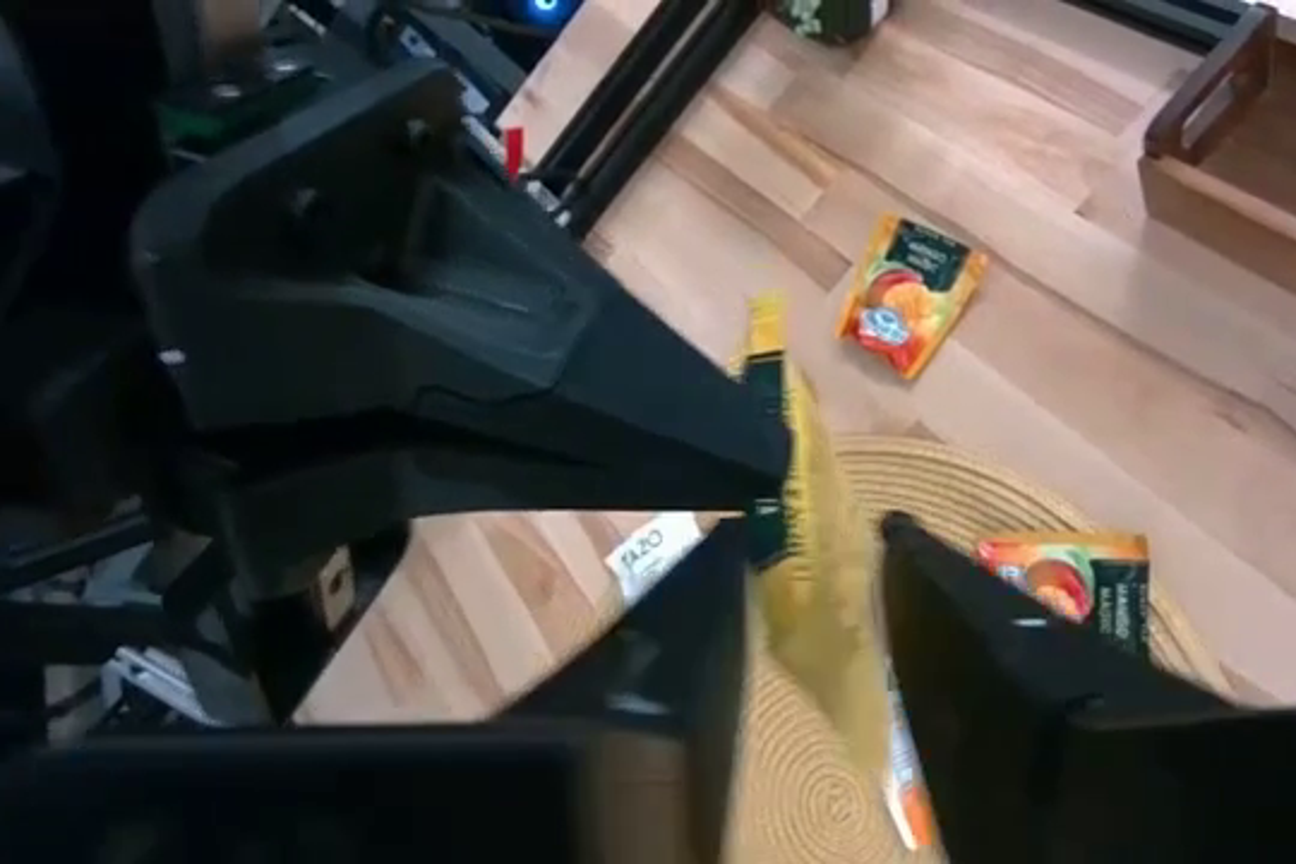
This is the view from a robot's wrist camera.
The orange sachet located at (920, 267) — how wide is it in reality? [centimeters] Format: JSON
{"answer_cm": 6.3}
